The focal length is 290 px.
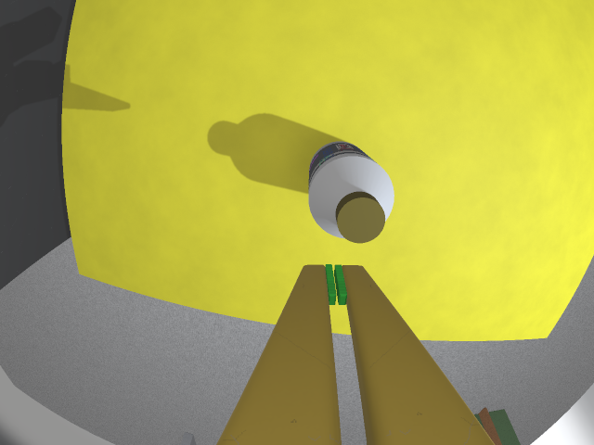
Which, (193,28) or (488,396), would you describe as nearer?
(193,28)

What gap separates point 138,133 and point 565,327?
9.404 feet

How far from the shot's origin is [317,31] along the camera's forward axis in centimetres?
24.6

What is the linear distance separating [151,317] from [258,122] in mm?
1680

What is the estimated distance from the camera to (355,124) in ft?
0.925

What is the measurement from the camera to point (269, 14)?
240 millimetres

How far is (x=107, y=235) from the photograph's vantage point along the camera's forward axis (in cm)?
34.8

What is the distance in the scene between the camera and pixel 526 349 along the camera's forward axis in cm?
159.0

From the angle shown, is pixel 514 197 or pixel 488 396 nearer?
pixel 514 197

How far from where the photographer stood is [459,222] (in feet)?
1.038

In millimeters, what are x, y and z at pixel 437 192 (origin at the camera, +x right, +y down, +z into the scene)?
(163, -35, 304)

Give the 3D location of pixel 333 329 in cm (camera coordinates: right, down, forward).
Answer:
(5.2, 15.2, 38.7)

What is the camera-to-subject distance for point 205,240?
342 mm

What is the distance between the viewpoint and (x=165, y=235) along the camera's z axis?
0.342 metres

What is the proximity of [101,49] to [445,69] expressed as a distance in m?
0.403

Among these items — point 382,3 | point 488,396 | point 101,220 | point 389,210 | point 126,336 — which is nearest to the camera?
point 389,210

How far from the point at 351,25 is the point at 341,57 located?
3.8cm
